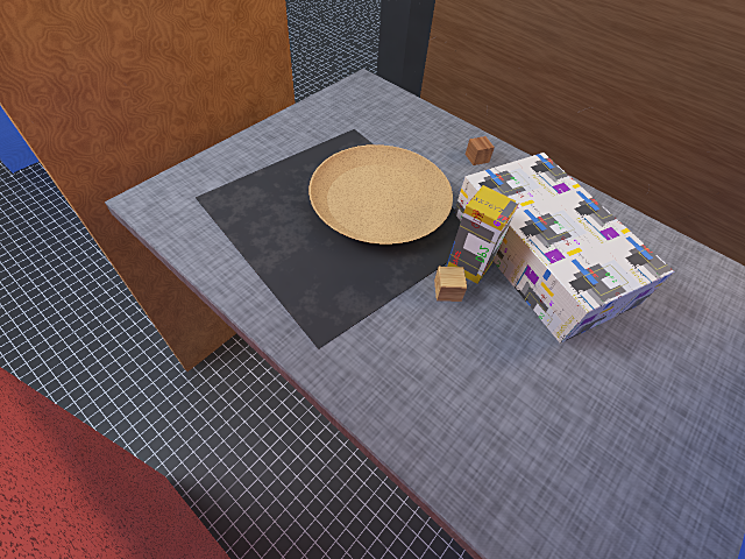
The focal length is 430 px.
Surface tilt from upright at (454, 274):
90°
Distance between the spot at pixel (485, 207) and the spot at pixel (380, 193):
20.1 cm
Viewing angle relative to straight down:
36°
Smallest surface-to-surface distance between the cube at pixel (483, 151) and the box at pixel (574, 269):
7.9 cm
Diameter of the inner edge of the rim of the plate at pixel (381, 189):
19.9 cm
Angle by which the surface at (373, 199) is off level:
0°
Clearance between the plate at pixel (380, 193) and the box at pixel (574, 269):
0.7 cm
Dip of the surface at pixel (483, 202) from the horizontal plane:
0°
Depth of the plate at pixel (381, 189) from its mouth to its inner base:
1.9 cm
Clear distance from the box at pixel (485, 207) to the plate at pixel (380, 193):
3.6 cm
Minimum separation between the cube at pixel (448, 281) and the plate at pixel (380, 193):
5.3 cm
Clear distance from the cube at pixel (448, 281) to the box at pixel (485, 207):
1.0 cm
